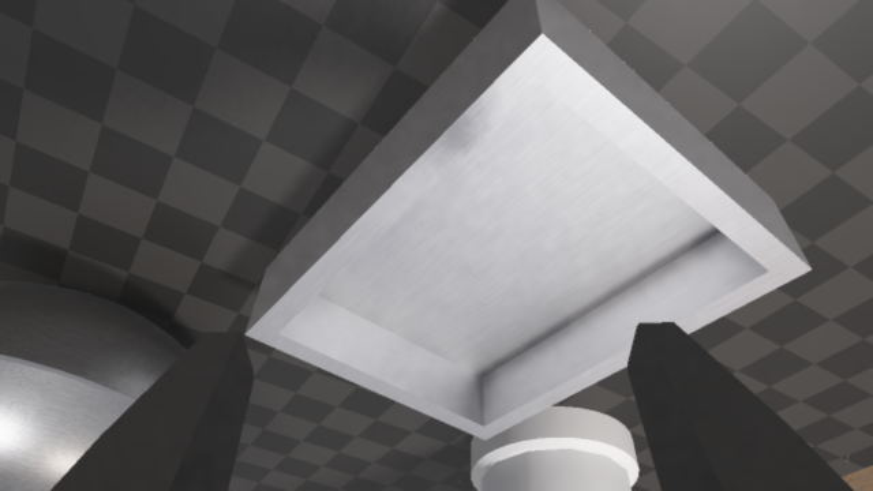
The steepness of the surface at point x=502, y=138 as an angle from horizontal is 0°.
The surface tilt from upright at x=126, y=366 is 9°.
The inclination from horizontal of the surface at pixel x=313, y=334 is 90°.
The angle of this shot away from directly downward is 45°.
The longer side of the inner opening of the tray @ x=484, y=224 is 13.0 centimetres.
